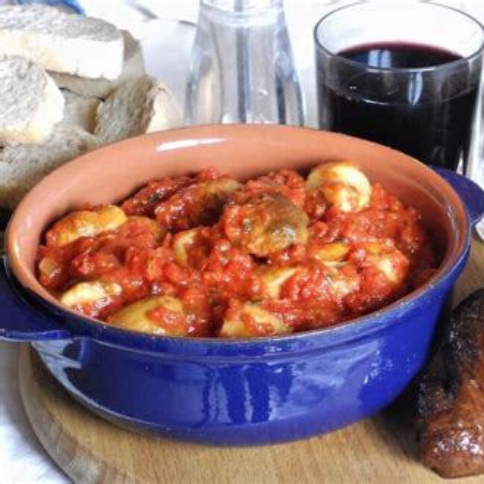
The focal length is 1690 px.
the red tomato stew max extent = 14.7 cm
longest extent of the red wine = 6.9 cm
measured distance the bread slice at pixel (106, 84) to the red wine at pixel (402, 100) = 16.7 cm
